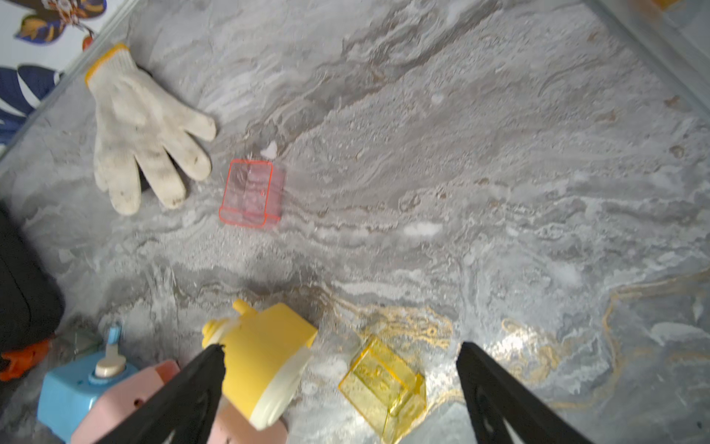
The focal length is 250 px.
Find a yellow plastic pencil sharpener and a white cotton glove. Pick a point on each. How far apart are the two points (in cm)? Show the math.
Yellow plastic pencil sharpener: pixel (264, 357), depth ≈ 18.5 cm
White cotton glove: pixel (146, 134), depth ≈ 30.0 cm
Gap across the image ≈ 26.1 cm
Depth gap = 30.0 - 18.5 = 11.5 cm
Straight-line distance = sqrt(gap across the image^2 + depth gap^2) = sqrt(26.1^2 + 11.5^2) = 28.5 cm
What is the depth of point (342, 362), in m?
0.241
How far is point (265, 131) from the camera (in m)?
0.283
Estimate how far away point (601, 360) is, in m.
0.187
